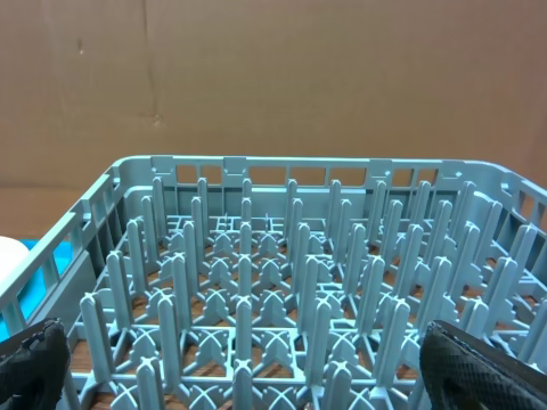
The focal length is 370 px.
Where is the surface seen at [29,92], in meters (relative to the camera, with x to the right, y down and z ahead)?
(-0.379, -0.174, 0.538)

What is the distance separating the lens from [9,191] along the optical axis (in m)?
0.592

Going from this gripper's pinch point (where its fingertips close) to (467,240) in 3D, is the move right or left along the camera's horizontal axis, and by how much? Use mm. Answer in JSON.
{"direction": "right", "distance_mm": 202}

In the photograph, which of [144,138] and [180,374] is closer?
[180,374]

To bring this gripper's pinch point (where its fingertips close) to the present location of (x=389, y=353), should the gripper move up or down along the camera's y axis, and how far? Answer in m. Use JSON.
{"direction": "down", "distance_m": 0.068}

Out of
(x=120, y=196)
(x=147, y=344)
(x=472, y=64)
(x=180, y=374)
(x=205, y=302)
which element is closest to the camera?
(x=180, y=374)

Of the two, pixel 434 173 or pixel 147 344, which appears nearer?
pixel 147 344

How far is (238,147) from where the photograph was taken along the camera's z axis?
0.587m

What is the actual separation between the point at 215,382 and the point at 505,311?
27.5 cm

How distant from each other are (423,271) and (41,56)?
586 millimetres

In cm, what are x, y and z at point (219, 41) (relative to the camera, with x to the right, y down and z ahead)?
(-7.7, -23.2, 51.7)

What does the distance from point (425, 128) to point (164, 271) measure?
1.442ft

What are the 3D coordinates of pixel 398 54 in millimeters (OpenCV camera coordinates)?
(174, -213, 533)

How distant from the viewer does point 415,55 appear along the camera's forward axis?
0.535 meters

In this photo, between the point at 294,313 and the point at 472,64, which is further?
the point at 472,64

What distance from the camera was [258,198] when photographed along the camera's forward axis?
19.24 inches

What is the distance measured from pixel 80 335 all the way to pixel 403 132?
512 millimetres

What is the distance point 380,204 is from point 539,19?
331 millimetres

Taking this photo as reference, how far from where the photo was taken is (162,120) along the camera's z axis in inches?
22.23

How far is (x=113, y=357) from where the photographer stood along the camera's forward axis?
29.1 cm

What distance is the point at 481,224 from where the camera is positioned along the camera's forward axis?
18.82 inches

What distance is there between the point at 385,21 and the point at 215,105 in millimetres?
263

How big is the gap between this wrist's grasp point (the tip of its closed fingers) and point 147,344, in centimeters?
23.3

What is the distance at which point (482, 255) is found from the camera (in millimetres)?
430

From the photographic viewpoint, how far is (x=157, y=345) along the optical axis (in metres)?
0.307

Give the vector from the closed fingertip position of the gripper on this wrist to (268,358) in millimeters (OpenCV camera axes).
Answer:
(3, 91, 208)

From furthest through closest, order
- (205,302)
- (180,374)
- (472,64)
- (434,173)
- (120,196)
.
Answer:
(472,64) > (434,173) > (120,196) > (205,302) > (180,374)
